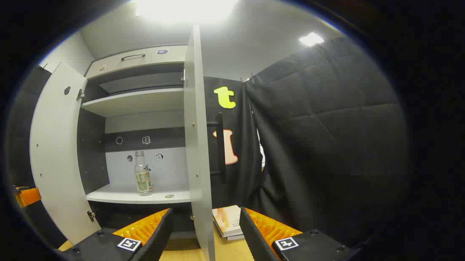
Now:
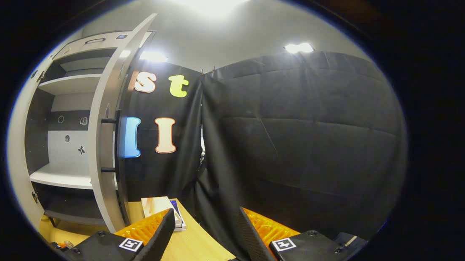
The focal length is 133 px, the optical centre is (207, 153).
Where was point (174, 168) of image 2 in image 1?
[237, 178]
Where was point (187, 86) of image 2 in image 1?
[233, 96]
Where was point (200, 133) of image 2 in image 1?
[258, 139]
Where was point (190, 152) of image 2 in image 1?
[251, 160]
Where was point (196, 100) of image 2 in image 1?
[246, 108]
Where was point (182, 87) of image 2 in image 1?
[229, 98]
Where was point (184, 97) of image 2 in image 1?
[234, 107]
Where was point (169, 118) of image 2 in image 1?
[226, 130]
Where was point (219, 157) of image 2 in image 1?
[281, 160]
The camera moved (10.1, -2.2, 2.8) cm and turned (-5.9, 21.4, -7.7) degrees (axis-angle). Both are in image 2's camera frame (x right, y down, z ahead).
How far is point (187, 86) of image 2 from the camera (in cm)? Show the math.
In image 1: (233, 96)
Lens distortion: too large to triangulate
Depth ≈ 114.6 cm
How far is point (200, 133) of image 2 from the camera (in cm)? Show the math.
In image 1: (258, 139)
Lens distortion: small
With the camera's turn undone = (258, 139) rotated by (5.9, -21.4, 7.7) degrees = (209, 130)
Disparity in x = 209 − 200 = 9 px, too small to triangulate
Depth ≈ 119.7 cm
